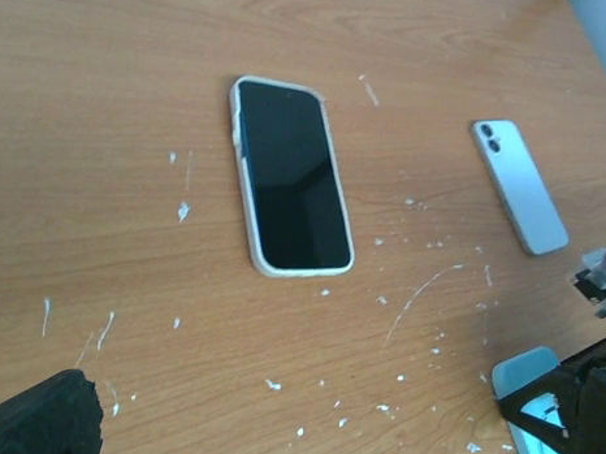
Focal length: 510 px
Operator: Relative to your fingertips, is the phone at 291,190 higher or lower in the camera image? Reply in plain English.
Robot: In the camera image, the phone at 291,190 appears higher than the fingertips.
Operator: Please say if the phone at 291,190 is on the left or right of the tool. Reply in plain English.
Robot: Left, that's it.
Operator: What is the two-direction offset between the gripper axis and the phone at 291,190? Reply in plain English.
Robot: It's 31 millimeters to the left and 62 millimeters down in the gripper's frame.
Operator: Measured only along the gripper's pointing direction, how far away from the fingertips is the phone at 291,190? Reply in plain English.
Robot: Estimated 258 millimeters.
